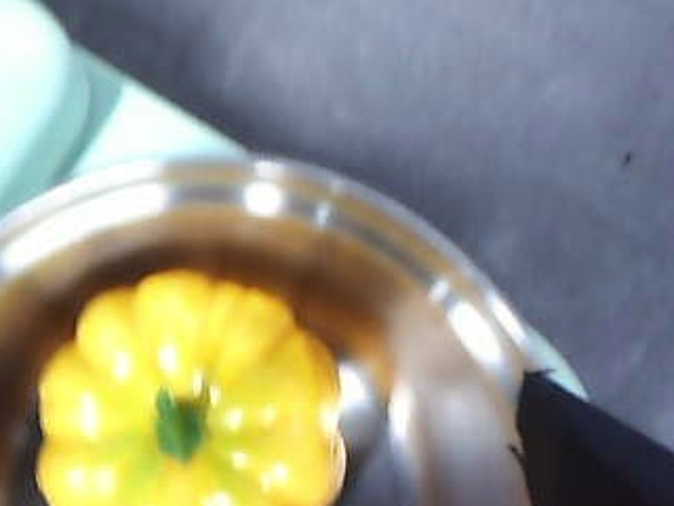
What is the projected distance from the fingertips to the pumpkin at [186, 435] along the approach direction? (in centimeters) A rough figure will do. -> 9 centimeters
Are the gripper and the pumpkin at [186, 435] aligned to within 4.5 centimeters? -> No
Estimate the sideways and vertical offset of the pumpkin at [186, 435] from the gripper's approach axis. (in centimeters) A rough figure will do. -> Left by 1 centimeter and down by 7 centimeters
